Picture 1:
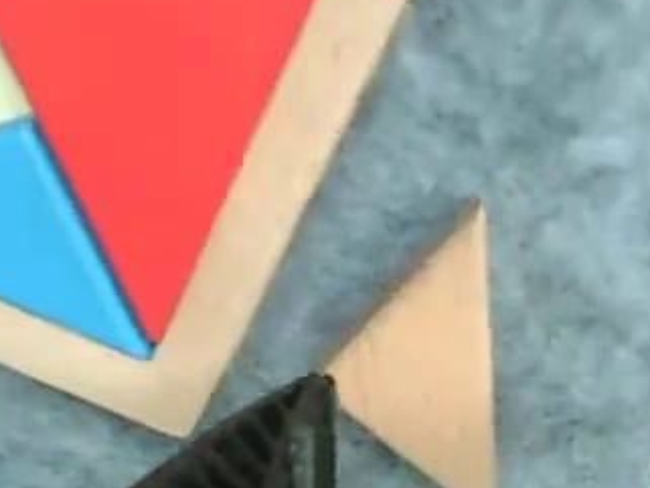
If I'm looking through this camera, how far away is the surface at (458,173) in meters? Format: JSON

{"result_m": 0.120}

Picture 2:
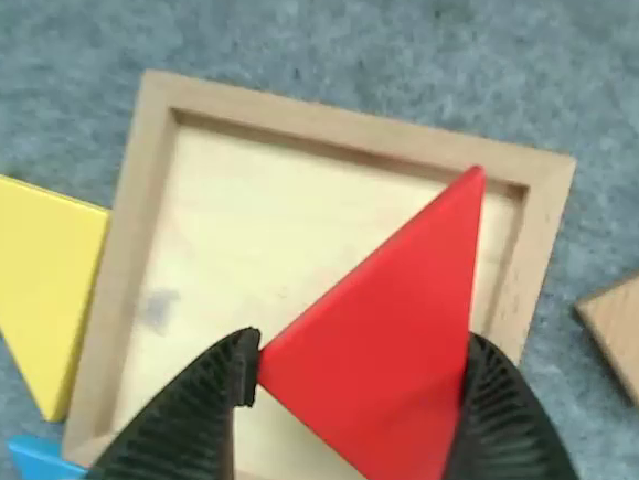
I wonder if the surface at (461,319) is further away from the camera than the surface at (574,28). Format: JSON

{"result": false}

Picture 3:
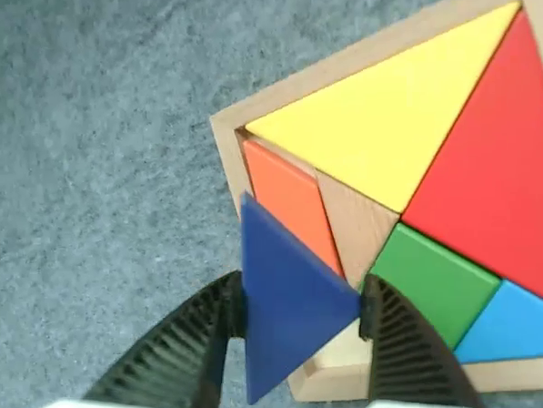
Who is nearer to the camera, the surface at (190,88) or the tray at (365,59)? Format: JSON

{"result": "tray at (365,59)"}

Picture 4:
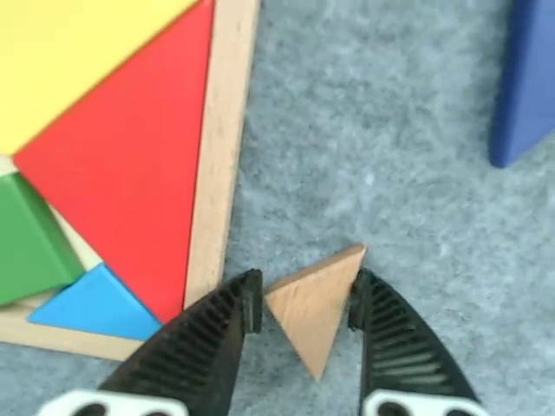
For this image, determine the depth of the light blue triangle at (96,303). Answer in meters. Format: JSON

{"result_m": 0.118}

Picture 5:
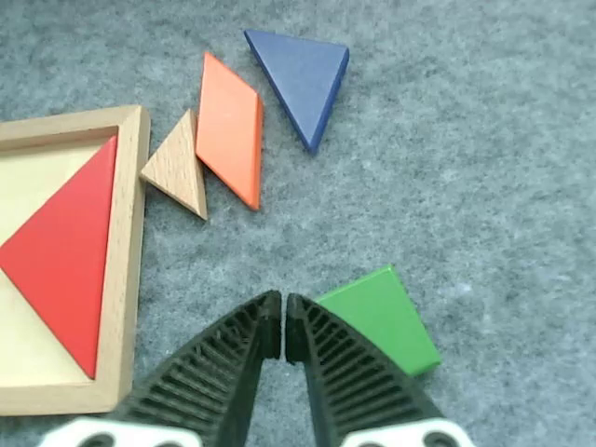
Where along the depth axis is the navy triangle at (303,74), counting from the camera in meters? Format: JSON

{"result_m": 0.168}

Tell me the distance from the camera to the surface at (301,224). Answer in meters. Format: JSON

{"result_m": 0.160}

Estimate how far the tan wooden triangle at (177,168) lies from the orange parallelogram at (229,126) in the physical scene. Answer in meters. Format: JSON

{"result_m": 0.026}

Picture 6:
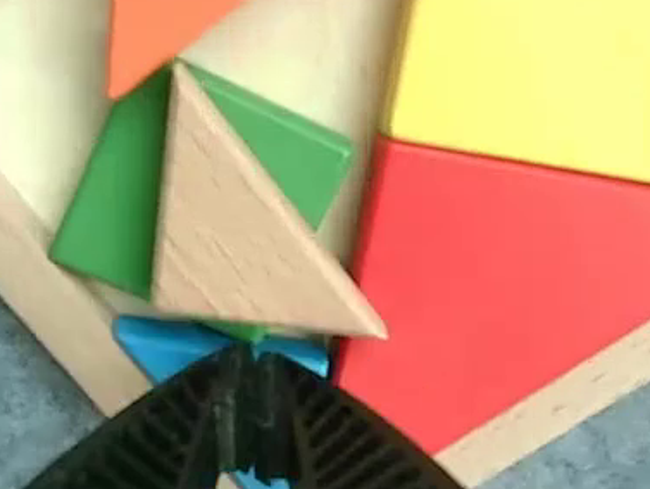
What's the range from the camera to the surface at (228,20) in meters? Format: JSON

{"result_m": 0.115}

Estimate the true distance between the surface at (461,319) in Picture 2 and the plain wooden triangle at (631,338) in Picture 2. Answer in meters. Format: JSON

{"result_m": 0.052}

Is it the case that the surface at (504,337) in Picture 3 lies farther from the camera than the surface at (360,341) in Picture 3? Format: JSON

{"result": false}

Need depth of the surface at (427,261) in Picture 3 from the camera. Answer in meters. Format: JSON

{"result_m": 0.128}

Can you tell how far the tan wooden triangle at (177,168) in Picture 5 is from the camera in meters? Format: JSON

{"result_m": 0.165}

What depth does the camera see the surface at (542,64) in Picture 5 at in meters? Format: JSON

{"result_m": 0.166}

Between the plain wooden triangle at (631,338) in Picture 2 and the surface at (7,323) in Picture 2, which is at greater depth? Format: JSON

{"result": "surface at (7,323) in Picture 2"}

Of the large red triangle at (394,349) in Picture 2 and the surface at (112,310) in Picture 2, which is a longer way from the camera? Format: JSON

{"result": "surface at (112,310) in Picture 2"}

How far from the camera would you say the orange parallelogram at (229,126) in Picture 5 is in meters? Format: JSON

{"result_m": 0.168}

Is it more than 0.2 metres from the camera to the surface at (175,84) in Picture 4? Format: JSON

{"result": false}

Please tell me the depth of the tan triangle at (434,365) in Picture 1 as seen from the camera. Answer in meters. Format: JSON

{"result_m": 0.119}

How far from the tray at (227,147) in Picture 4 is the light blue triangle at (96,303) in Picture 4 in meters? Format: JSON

{"result_m": 0.063}

